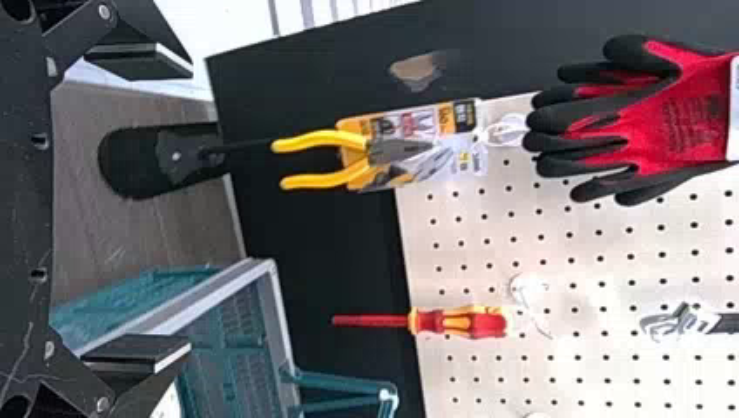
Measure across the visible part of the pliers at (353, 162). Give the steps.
Physical span ≈ 4.5 cm
Opposite edges: (352, 133), (354, 180)
Span in pixels = √((354 − 352)² + (180 − 133)²) = 47 px
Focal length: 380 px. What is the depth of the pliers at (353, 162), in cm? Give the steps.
Depth = focal length × physical span ÷ span in pixels = 380 × 4.5 ÷ 47 = 36.4 cm
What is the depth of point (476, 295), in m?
0.445
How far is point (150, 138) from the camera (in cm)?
43.4
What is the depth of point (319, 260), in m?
0.547
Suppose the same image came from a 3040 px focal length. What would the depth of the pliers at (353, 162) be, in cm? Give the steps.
Depth = focal length × physical span ÷ span in pixels = 3040 × 4.5 ÷ 47 = 291.1 cm
